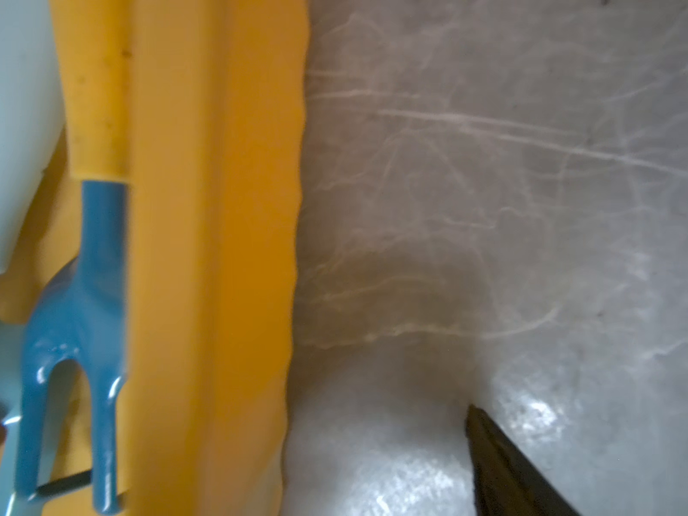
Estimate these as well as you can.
[request] Give the depth of the spot at pixel column 509, row 450 relative to the camera. (Unit: cm) Digits only.
[reply] 7.2
[request] Need depth of the spot at pixel column 335, row 277 from the camera. (Unit: cm) Digits only.
[reply] 10.4
[request] From the camera's point of view, is the spot at pixel column 391, row 69 more than 7 cm away? Yes or no?
[reply] yes
[request] What's the distance to the spot at pixel column 658, row 198 from the camera position? (Unit: cm) Digits only.
[reply] 8.2
[request] How far off is the spot at pixel column 458, row 448 from the spot at pixel column 658, row 198? (Unit: cm) Digits only.
[reply] 9.6
[request] Depth estimate for the spot at pixel column 653, row 258, please. (Unit: cm) Digits only.
[reply] 8.3
